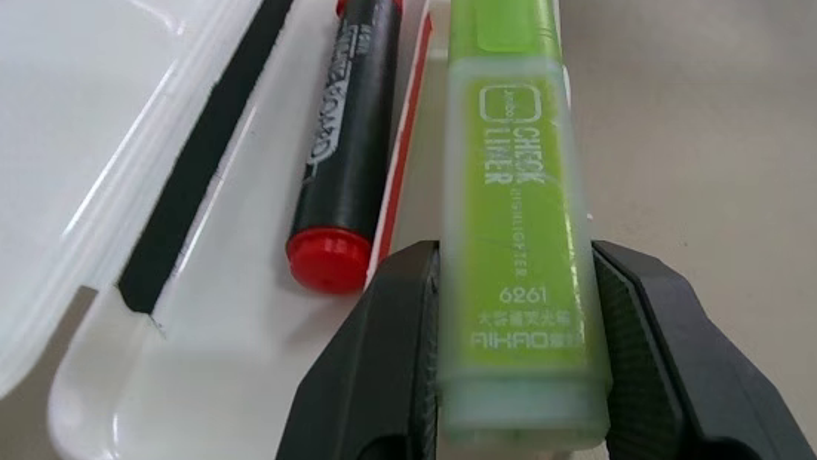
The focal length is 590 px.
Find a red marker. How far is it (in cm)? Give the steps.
Location: (344, 143)
Edges: (319, 113), (390, 128)
Size in pixels = √((390 - 319)² + (128 - 113)²) = 73 px
Actual size ≈ 1.7 cm
Distance from the camera = focal length · actual size / size in pixels = 590 · 1.7 / 73 = 13.7 cm
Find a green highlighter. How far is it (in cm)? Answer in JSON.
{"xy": [516, 202], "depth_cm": 9.4}
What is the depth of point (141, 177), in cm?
12.5
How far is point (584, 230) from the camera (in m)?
0.092
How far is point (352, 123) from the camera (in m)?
0.139
